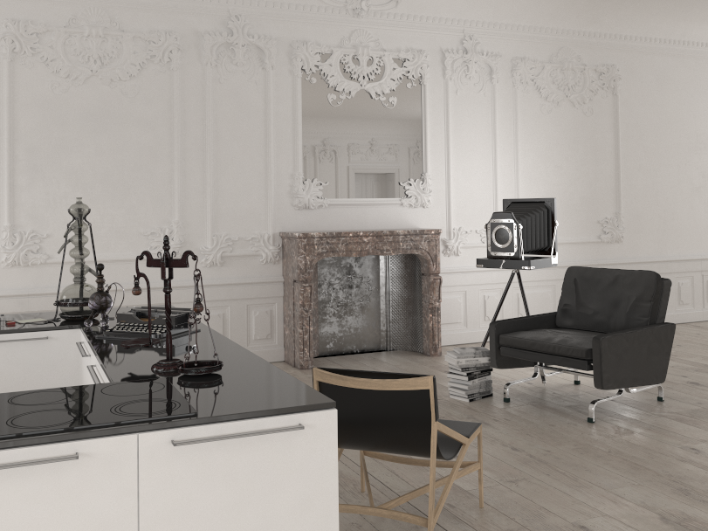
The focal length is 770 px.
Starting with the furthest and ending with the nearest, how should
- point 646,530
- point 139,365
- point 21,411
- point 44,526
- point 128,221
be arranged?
point 128,221 > point 646,530 > point 139,365 > point 21,411 > point 44,526

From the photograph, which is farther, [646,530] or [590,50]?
[590,50]

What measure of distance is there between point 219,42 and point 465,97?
8.96 ft

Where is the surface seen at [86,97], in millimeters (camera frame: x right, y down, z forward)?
(-2350, -1473, 6639)

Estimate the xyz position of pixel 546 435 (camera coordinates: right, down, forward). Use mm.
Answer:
(1223, 1068, 5058)

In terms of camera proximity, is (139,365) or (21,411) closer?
(21,411)

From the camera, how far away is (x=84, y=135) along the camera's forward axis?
665cm

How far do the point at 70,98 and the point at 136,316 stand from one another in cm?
368

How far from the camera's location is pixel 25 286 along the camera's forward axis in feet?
21.5

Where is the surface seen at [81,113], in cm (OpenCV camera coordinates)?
(-239, -132, 663)

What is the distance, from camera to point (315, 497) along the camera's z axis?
233cm

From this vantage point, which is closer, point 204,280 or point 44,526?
point 44,526

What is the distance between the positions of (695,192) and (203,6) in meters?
6.38

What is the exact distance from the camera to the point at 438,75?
8.03 meters

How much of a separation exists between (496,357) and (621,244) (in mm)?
3965

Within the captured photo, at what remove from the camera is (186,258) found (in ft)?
9.07

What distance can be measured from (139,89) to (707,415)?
5256 millimetres

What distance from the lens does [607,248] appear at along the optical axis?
9.06 m

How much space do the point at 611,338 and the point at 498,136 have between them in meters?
3.64

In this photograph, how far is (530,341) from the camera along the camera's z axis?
18.4ft

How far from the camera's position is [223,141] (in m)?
7.16

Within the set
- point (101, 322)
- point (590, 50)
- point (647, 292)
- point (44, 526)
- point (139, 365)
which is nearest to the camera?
point (44, 526)

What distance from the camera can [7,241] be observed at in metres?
6.44
